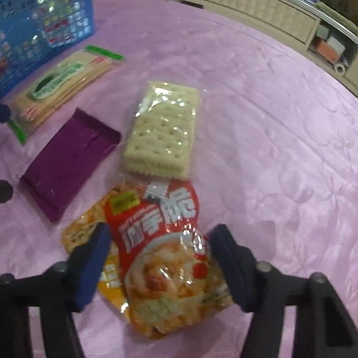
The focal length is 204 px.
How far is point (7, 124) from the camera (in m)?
0.148
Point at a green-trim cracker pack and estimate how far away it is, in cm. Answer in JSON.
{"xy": [62, 82], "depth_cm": 15.7}
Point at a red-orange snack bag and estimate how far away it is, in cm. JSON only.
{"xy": [161, 248], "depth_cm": 9.4}
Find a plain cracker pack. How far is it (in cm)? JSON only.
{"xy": [161, 132], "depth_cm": 12.5}
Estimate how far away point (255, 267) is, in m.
0.072
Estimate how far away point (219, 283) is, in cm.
9.0
